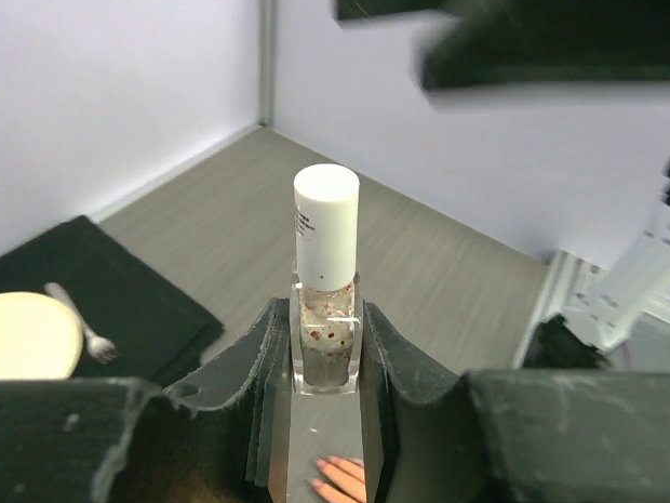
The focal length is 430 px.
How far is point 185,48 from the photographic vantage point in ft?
2.507

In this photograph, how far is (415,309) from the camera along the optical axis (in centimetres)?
68.8

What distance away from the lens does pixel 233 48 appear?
0.863m

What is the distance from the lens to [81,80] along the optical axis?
63.3 centimetres

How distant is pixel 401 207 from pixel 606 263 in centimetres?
40.1

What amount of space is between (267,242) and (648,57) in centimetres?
67.9

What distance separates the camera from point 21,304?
0.587 meters

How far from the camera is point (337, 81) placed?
88.4 cm

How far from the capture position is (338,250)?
10.6cm

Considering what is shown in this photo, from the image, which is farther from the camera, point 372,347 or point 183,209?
point 183,209

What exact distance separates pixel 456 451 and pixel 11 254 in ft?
2.607

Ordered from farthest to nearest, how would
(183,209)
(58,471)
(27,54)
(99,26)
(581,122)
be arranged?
(183,209) > (581,122) > (99,26) > (27,54) > (58,471)

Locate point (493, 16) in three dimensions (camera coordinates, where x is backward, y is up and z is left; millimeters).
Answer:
(-87, 48, -32)

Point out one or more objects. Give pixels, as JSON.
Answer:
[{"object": "upright clear bottle", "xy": [325, 287]}]

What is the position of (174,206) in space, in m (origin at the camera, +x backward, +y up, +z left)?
(-0.784, 0.084, 0.297)

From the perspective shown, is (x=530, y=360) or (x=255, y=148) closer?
(x=530, y=360)

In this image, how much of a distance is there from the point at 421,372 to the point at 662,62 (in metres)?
0.089

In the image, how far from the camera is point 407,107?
0.829 m
